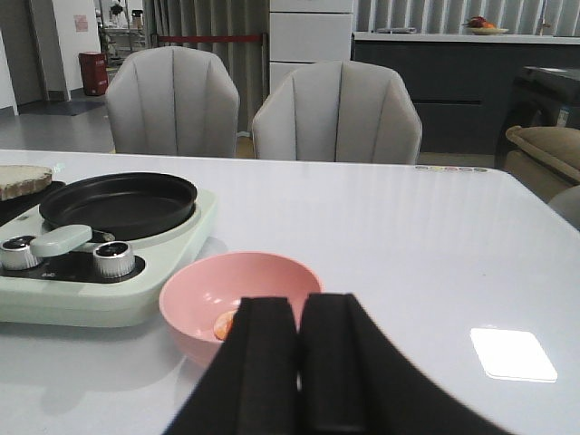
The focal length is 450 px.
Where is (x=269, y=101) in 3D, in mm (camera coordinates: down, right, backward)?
(-308, -52, -1297)

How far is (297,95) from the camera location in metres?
1.323

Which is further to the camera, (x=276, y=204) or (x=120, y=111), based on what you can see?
(x=120, y=111)

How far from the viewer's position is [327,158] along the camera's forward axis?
1.365m

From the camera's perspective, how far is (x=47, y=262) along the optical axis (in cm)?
40.3

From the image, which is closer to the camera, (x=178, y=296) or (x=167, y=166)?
(x=178, y=296)

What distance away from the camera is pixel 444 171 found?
33.98 inches

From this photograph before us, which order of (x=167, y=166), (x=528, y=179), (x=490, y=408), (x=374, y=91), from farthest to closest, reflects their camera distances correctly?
(x=528, y=179)
(x=374, y=91)
(x=167, y=166)
(x=490, y=408)

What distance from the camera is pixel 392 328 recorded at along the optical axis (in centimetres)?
42.1

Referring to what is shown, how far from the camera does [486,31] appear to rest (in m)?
3.121

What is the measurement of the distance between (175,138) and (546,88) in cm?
152.1

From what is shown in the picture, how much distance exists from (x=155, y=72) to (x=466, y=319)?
5.226 ft

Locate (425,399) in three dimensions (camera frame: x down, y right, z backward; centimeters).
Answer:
(3.0, 2.2, -7.1)

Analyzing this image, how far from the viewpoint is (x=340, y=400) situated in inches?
3.11

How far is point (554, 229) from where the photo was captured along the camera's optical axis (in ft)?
2.065

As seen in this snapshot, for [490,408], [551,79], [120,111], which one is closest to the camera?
[490,408]

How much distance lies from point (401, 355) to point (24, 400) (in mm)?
354

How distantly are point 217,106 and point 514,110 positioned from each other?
133.5cm

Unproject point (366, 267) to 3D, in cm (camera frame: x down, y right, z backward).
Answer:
(7.1, 9.3, -52.4)

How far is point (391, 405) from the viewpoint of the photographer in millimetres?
69

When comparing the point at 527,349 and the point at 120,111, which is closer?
the point at 527,349

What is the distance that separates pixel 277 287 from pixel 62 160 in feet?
2.182

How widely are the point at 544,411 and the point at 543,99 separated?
1.817 metres
